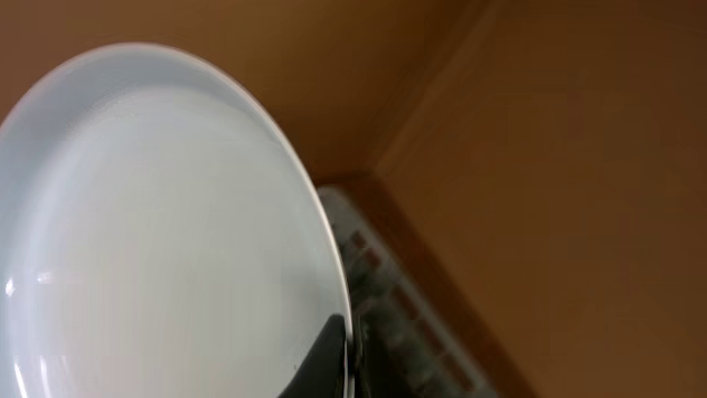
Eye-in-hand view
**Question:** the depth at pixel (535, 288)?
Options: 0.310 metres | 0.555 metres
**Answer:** 0.555 metres

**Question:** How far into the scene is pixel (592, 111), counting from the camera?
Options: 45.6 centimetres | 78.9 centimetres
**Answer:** 45.6 centimetres

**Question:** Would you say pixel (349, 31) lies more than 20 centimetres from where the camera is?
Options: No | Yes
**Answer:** Yes

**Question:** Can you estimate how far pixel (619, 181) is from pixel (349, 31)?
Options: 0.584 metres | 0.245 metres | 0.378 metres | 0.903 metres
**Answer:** 0.378 metres

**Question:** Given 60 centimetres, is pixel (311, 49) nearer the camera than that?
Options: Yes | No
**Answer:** Yes

